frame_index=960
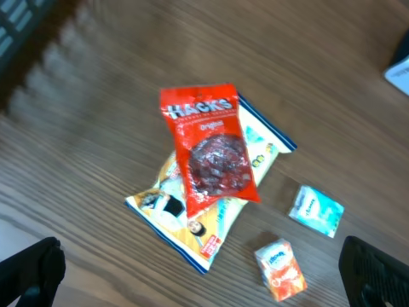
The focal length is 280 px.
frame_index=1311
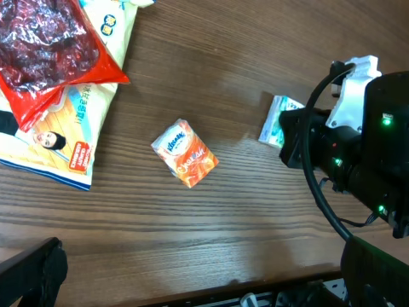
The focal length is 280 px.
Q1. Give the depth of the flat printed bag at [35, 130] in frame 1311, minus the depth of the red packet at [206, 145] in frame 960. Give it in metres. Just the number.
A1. -0.097

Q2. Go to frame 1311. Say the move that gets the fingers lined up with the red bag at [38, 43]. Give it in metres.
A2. left by 0.134, up by 0.055

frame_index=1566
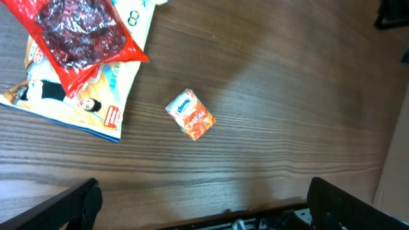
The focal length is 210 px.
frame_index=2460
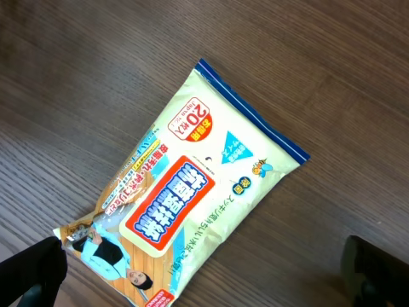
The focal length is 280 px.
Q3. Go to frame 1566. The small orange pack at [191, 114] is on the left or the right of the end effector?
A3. left

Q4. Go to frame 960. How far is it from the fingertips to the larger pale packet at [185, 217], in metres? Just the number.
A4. 0.250

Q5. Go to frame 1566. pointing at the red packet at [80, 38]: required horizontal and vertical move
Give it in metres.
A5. left by 0.134, up by 0.049

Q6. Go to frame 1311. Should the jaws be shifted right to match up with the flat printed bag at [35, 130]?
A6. No.

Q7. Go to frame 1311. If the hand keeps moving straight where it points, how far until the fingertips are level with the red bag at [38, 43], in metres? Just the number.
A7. 0.171

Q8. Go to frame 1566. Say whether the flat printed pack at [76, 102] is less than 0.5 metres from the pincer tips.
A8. Yes.

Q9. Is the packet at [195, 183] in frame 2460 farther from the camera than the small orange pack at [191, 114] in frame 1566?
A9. No.

